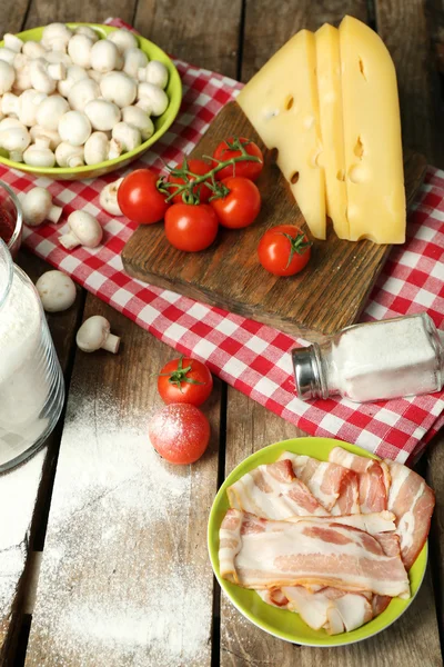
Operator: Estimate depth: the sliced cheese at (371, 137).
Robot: The camera is separated from the sliced cheese at (371, 137) by 924 mm.
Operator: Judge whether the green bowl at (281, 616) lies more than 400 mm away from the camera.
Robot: yep
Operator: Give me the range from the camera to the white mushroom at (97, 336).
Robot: The white mushroom at (97, 336) is at a depth of 895 mm.
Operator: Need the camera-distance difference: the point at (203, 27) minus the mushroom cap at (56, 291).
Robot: The distance from the camera to the point at (203, 27) exceeds that to the mushroom cap at (56, 291) by 241 mm.
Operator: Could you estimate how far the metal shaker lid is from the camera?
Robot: The metal shaker lid is at a depth of 860 mm.
